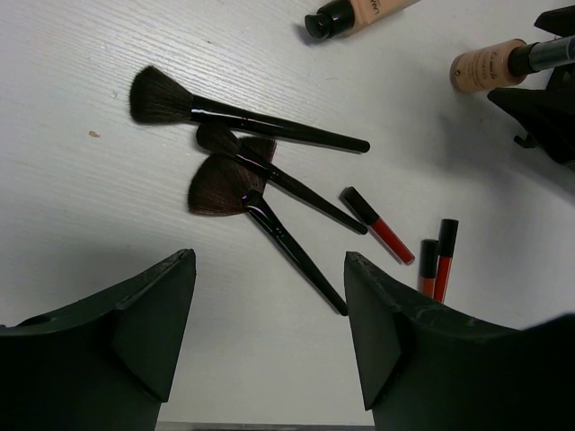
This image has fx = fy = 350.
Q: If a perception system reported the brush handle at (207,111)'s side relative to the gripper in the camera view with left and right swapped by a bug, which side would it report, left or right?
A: right
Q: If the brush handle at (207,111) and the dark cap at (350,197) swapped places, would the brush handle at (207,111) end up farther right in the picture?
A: yes
